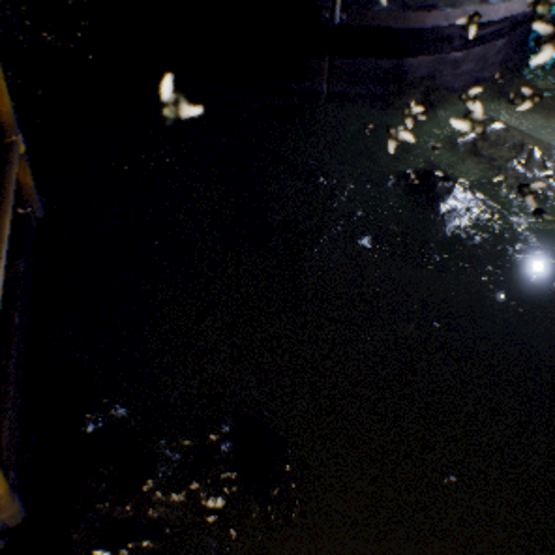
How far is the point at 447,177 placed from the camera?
4.06 meters

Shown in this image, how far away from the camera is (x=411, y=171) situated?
163 inches

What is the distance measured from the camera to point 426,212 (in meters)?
3.82

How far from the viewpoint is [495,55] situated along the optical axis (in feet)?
17.2

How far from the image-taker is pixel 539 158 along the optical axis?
13.4 ft

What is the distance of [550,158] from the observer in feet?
14.0

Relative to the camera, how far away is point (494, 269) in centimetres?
372

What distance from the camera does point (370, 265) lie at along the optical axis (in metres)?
3.74

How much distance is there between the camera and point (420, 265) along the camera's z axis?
372 cm
